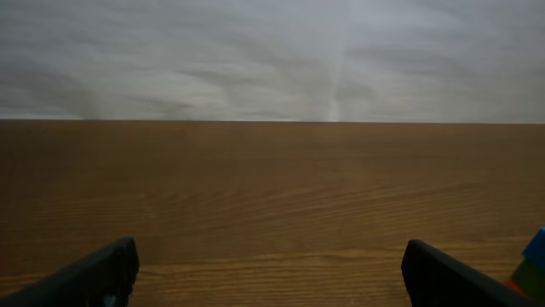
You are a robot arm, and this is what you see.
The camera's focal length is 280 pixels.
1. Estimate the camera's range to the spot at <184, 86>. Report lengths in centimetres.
59.5
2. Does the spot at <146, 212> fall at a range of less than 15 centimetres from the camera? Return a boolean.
False
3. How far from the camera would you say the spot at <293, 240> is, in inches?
13.2
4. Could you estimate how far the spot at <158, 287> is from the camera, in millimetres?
270
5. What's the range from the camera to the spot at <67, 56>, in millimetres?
538
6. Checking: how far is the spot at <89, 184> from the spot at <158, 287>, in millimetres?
223
